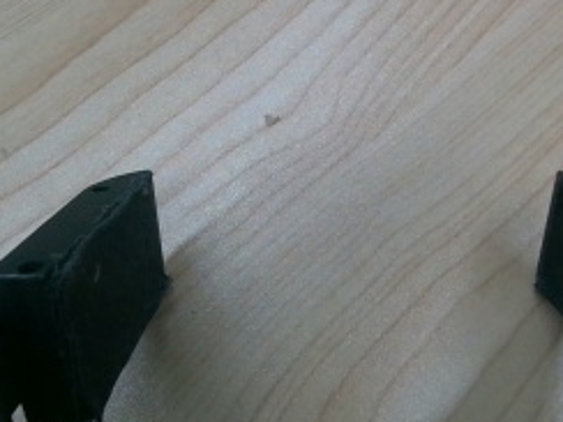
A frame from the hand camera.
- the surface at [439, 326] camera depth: 11.2 centimetres
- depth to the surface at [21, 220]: 12.5 centimetres
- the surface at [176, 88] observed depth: 13.7 centimetres
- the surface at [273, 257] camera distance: 11.9 centimetres
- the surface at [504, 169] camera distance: 12.3 centimetres
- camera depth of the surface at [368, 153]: 12.7 centimetres
